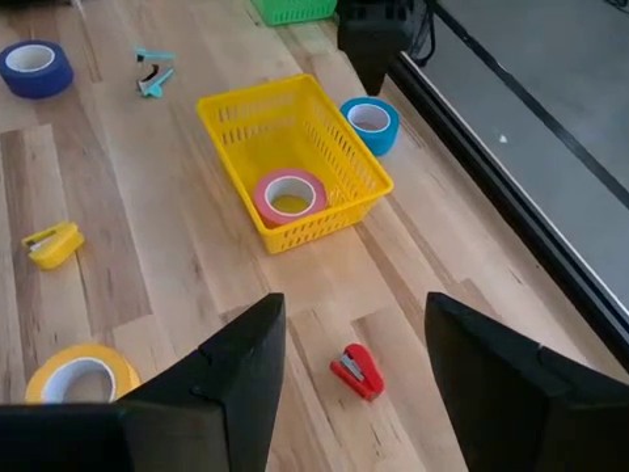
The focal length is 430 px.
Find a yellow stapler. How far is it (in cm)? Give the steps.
Location: (53, 244)
Edge pixels: (47, 229), (64, 261)
Size in pixels = √((64 − 47)² + (261 − 229)²) = 36 px
True size ≈ 2.9 cm
Depth = focal length × true size / size in pixels = 430 × 2.9 / 36 = 34.6 cm
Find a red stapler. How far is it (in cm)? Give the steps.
Location: (355, 369)
Edge pixels: (343, 354), (380, 391)
Size in pixels = √((380 − 343)² + (391 − 354)²) = 52 px
True size ≈ 3.5 cm
Depth = focal length × true size / size in pixels = 430 × 3.5 / 52 = 28.9 cm
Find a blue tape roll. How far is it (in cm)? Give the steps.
Location: (32, 63)
Edge pixels: (7, 83), (64, 54)
Size in pixels = √((64 − 7)² + (83 − 54)²) = 64 px
True size ≈ 6.0 cm
Depth = focal length × true size / size in pixels = 430 × 6.0 / 64 = 40.3 cm
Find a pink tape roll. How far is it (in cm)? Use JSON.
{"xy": [288, 182], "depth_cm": 37.2}
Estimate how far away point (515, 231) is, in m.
0.393
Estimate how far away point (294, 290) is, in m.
0.338
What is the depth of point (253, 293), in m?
0.333
